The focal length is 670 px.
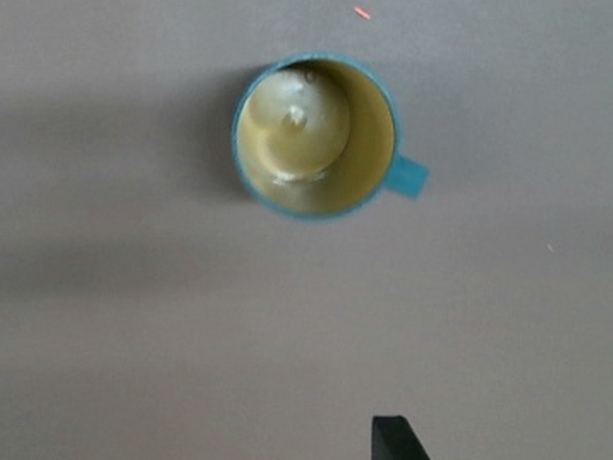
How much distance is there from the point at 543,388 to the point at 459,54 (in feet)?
0.76

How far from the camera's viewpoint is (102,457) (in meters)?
0.45

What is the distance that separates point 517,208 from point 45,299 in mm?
310

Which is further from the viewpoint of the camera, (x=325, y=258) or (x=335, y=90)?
(x=325, y=258)

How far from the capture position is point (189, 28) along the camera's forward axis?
15.40 inches

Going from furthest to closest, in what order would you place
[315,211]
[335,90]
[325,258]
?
[325,258]
[335,90]
[315,211]

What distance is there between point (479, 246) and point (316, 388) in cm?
14.2

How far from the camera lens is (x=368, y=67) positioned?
1.345 ft

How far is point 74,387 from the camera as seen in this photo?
17.13 inches

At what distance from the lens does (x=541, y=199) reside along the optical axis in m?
0.44

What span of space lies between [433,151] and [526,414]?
0.19m

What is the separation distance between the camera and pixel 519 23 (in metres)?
0.41

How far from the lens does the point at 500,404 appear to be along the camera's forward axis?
1.553ft

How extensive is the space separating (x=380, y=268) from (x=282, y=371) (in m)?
0.09

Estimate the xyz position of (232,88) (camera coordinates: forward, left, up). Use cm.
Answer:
(40.3, 4.6, 8.7)

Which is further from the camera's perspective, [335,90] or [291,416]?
[291,416]

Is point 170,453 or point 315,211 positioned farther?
point 170,453

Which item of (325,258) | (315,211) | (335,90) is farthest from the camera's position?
(325,258)

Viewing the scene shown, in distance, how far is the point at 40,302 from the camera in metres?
0.42

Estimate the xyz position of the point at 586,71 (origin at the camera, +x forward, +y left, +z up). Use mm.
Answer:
(427, -171, 99)

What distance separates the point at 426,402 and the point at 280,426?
99 millimetres

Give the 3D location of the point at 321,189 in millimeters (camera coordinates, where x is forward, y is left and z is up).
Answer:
(408, -8, 25)

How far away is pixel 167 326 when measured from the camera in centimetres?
43.3
